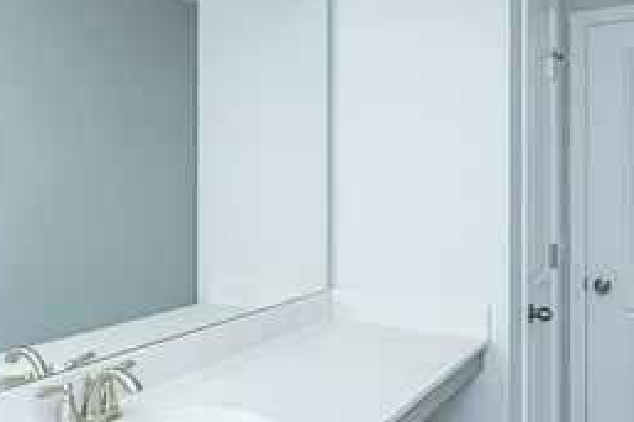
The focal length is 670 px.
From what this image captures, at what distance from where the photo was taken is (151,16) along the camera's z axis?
5.36 ft

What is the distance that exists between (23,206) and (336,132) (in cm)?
119

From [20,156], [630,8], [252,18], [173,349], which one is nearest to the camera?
[20,156]

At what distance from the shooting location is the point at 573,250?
2.92 m

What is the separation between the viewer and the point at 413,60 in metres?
2.15

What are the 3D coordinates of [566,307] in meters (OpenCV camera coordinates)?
(1.05, 0.41, 2.90)

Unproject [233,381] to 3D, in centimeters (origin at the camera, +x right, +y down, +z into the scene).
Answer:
(-21, 42, 165)

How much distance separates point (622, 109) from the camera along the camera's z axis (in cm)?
282

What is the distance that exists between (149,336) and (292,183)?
770 mm

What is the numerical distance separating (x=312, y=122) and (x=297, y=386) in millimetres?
950

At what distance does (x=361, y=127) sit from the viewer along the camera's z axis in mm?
2237

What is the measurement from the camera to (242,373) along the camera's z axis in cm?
171

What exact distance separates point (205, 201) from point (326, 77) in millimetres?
684

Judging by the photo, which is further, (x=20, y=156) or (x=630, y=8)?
(x=630, y=8)

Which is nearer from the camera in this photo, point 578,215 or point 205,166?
point 205,166

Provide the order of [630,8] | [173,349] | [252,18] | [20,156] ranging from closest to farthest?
[20,156]
[173,349]
[252,18]
[630,8]

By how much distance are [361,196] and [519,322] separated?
2.08 feet

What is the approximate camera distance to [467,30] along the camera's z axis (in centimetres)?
205

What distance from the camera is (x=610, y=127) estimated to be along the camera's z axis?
2843mm

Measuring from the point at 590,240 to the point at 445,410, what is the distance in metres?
1.20

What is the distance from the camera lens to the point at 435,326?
7.00 feet

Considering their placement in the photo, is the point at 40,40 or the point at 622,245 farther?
the point at 622,245

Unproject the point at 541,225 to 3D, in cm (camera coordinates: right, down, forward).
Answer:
(79, 5, 243)
